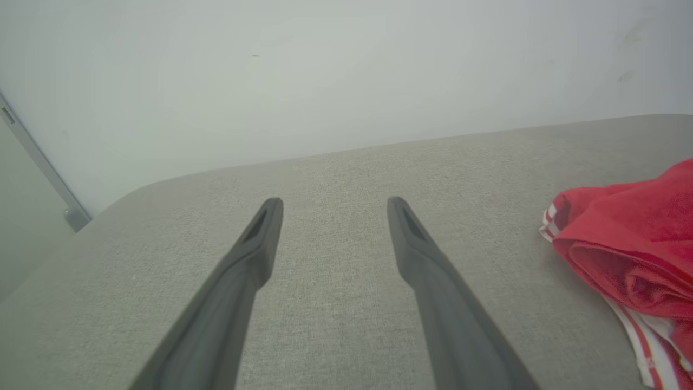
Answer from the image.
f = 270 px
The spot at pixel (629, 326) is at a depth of 166 mm.
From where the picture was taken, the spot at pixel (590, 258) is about 184 mm away.
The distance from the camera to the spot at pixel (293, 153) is 668 mm.
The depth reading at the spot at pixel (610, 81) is 605 mm.
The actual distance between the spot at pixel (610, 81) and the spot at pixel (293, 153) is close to 796 mm.
